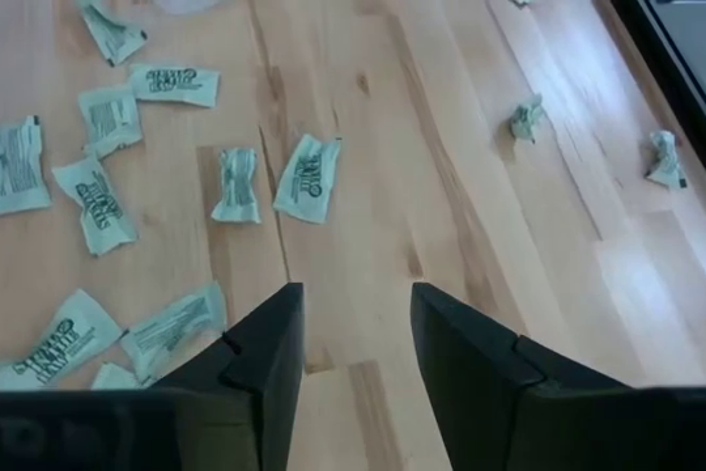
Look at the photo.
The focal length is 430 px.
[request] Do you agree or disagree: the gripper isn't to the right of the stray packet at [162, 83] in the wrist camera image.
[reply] disagree
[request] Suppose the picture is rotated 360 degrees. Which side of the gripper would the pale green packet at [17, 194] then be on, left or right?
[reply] left
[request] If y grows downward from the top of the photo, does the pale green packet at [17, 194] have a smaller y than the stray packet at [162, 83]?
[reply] no
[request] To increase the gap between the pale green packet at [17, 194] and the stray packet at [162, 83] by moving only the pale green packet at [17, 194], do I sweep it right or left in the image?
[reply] left
